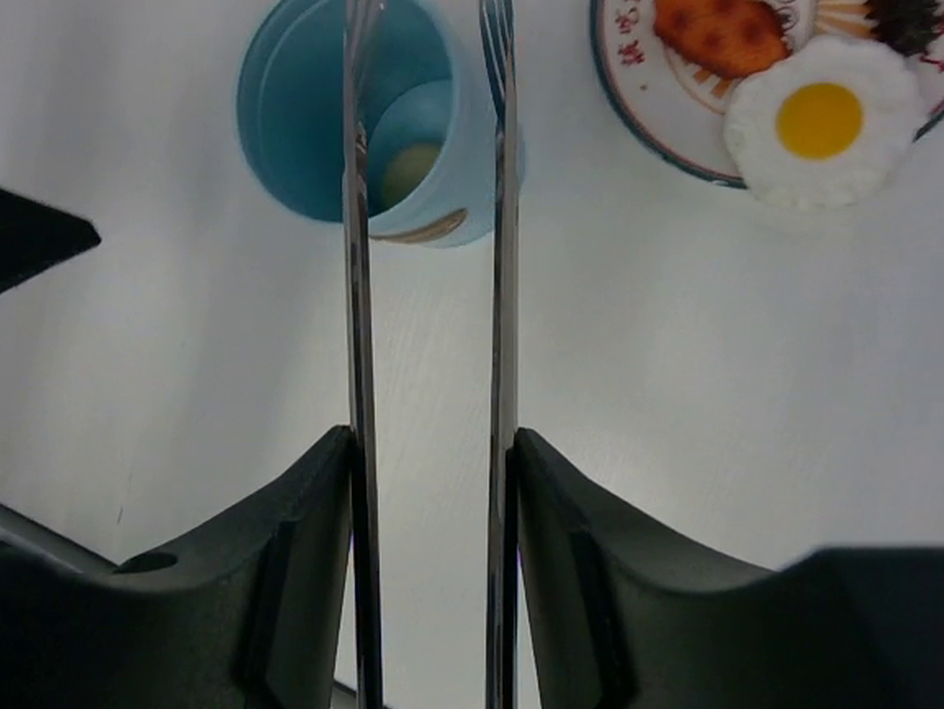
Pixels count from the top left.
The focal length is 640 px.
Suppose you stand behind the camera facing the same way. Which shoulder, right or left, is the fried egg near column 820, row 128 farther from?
left
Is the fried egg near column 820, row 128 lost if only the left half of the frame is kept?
yes
